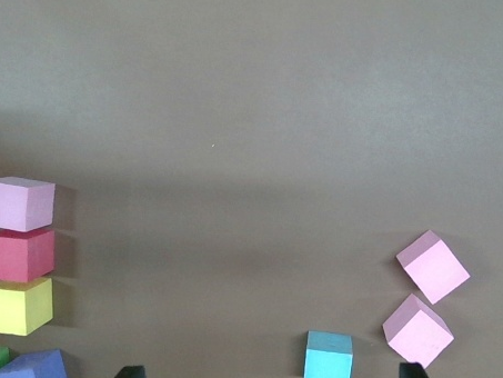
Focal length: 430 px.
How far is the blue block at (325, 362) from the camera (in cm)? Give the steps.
True span ≈ 6.0 cm
Endpoints: (306, 360), (351, 365)
Span in the image = sqrt((351 - 306)^2 + (365 - 360)^2) = 45 px
Distance from the camera = focal length * true span / span in the image = 430 * 6.0 / 45 = 57.3 cm
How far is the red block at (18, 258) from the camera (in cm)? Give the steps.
True span ≈ 6.5 cm
Endpoints: (18, 232), (18, 281)
Span in the image = 281 - 232 = 49 px
Distance from the camera = focal length * true span / span in the image = 430 * 6.5 / 49 = 57.0 cm
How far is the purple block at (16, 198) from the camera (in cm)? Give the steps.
True span ≈ 7.0 cm
Endpoints: (14, 230), (18, 178)
Span in the image = sqrt((18 - 14)^2 + (230 - 178)^2) = 52 px
Distance from the camera = focal length * true span / span in the image = 430 * 7.0 / 52 = 57.9 cm
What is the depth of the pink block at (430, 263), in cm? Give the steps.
True span ≈ 7.6 cm
Endpoints: (414, 243), (451, 290)
Span in the image = sqrt((451 - 414)^2 + (290 - 243)^2) = 60 px
Distance from the camera = focal length * true span / span in the image = 430 * 7.6 / 60 = 54.5 cm
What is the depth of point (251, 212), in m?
0.59
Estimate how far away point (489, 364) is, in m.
0.61
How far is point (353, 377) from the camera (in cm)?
62.4
